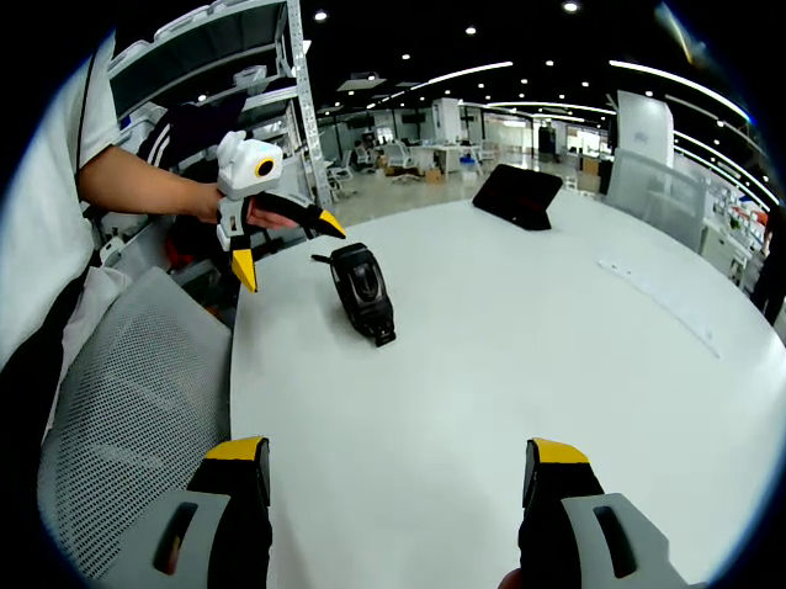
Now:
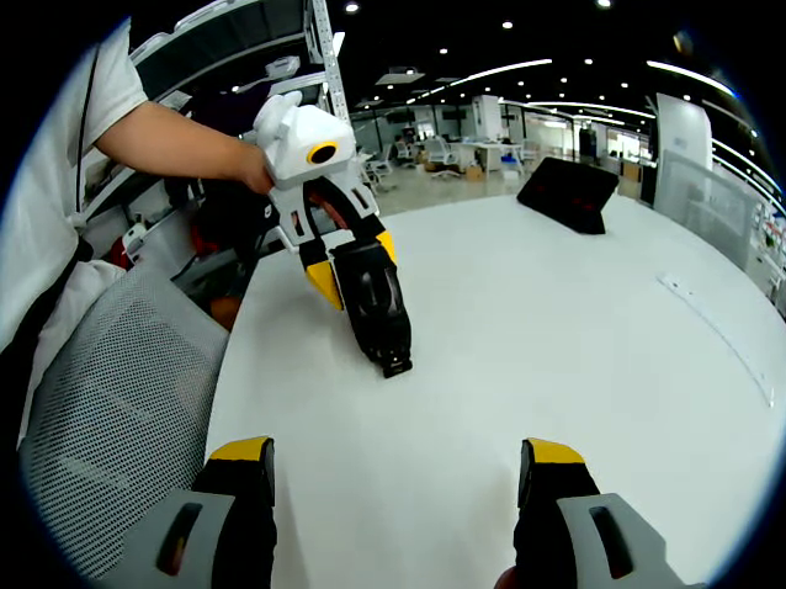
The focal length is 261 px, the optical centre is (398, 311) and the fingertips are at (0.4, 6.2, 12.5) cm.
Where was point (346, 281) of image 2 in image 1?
[344, 277]
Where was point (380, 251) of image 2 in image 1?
[367, 254]
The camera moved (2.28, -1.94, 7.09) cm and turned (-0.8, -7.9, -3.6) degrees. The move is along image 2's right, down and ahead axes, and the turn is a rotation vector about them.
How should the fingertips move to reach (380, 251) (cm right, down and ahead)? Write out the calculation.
Same point in image 1: (367, 254)
Lens distortion: small
Without the rotation = (367, 254) rotated by (0.8, 7.9, 3.6) degrees = (407, 250)
Shift in x = 407 − 380 = 27 px
Pixels from centre = 407 − 398 = 9 px
Depth = (focal length × move right − pixels from centre × move ahead) ÷ shift = (261 × 2.28 − 9 × 7.09) ÷ 27 = (595.08 − 63.81) ÷ 27 = 531.27 ÷ 27 = 19.7 cm
Right of the camera = (x − centre x) × depth ÷ focal length = (380 − 398) × 19.7 ÷ 261 = -1.4 cm
Down from the camera = (y − centre y) × depth ÷ focal length = (251 − 311) × 19.7 ÷ 261 = -4.5 cm
Offset = (right, down, depth) − fingertips = (-1.4, -4.5, 19.7) − (0.4, 6.2, 12.5) = (-1.8, -10.7, 7.2) cm
If I closed now, would that point be between the fingertips? no
